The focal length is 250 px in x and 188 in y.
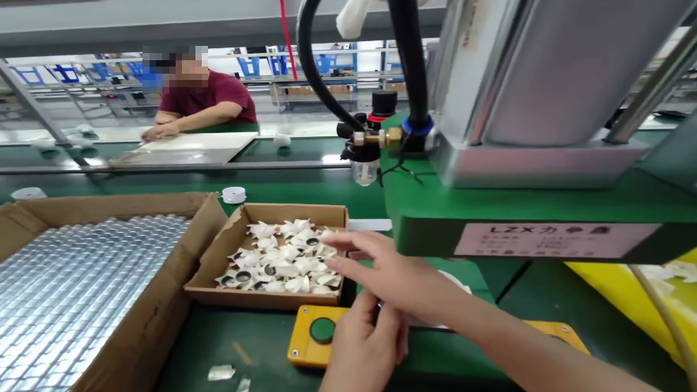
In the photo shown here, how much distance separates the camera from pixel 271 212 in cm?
50.8

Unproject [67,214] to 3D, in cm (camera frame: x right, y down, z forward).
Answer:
(-56.7, 5.2, 47.9)

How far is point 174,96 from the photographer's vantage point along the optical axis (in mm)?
1270

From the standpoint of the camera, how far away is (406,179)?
130 mm

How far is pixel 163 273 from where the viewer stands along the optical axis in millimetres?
307

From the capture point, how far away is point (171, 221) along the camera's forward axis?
0.465m

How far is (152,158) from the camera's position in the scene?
835 mm

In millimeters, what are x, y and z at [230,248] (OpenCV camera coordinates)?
(-207, 122, 445)

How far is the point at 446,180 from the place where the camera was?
124 mm

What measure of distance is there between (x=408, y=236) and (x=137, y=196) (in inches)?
21.69

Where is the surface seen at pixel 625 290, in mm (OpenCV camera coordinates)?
(346, 155, 356)

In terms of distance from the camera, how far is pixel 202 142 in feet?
3.247

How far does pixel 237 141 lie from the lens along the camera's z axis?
98.3 centimetres
